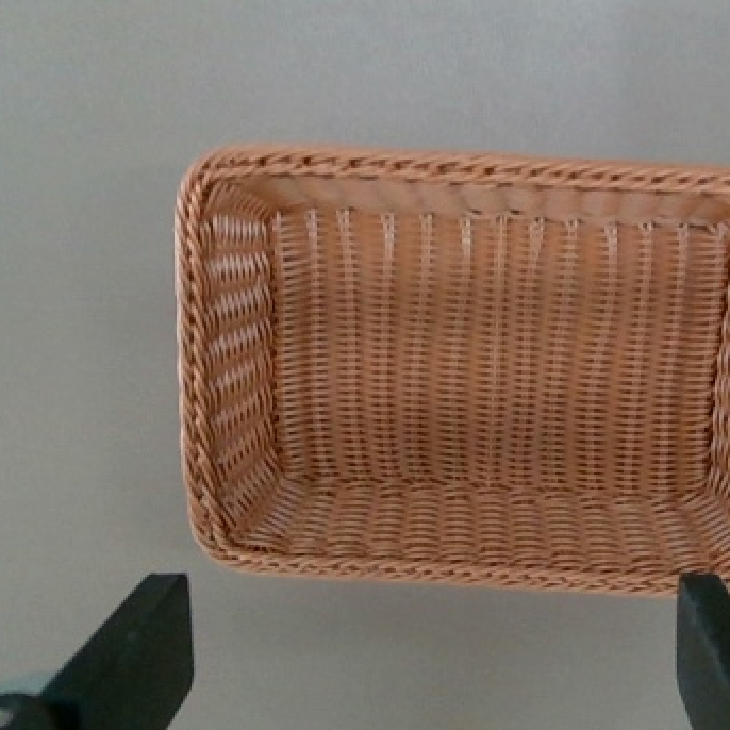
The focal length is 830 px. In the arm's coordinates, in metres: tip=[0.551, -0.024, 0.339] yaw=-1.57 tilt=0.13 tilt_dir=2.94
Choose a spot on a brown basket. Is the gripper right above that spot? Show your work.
Brown basket: at (469, 367)
Going straight down, the gripper lands at: (485, 262)
Gap right in the picture ≈ -0.010 m
Gap up in the picture ≈ -0.065 m
Picture right, in the arm's axes = (cos(yaw), sin(yaw)) = (cos(-1.57), sin(-1.57)) = (0.001, -1.000)
Picture up, in the arm's axes = (-sin(yaw), cos(yaw)) = (1.000, 0.001)
Move = gap right × picture right + gap up × picture up = -0.010 × (0.001, -1.000) + (-0.065) × (1.000, 0.001) = (-0.065, 0.010) m
Target = tip + move = (0.551, -0.024) + (-0.065, 0.010) = (0.486, -0.014) m
Distance to move = √((-0.065)² + 0.010²) = 0.066 m
Lined up (within 0.02 m)? 0.066 ≥ 0.02, so no
